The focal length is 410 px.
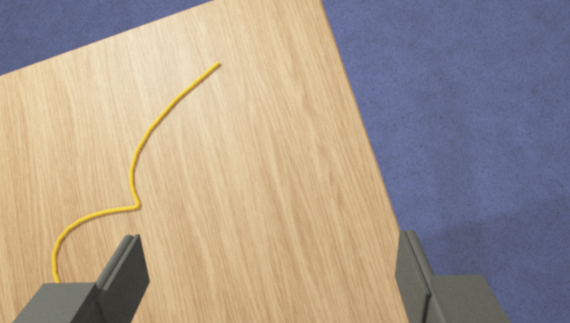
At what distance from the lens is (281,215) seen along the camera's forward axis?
0.39 meters

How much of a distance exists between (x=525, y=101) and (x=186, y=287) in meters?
1.18

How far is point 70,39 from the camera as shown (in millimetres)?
1505

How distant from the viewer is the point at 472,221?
1.16 m

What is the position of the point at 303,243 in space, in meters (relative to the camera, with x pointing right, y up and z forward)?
(0.018, -0.076, 0.377)

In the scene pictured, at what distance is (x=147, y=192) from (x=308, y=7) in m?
0.25

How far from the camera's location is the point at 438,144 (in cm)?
120.8

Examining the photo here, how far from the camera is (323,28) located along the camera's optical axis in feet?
1.34

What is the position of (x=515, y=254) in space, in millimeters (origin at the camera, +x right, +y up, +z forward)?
(654, -264, 1121)

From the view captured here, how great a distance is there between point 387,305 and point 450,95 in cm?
102.3

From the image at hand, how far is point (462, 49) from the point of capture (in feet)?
4.08

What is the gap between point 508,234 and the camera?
113.3 cm

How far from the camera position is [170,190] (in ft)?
1.34

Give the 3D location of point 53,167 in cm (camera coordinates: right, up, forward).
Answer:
(-24.2, -0.6, 43.8)

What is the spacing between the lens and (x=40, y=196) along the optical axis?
434mm

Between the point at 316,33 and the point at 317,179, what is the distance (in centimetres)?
14.9
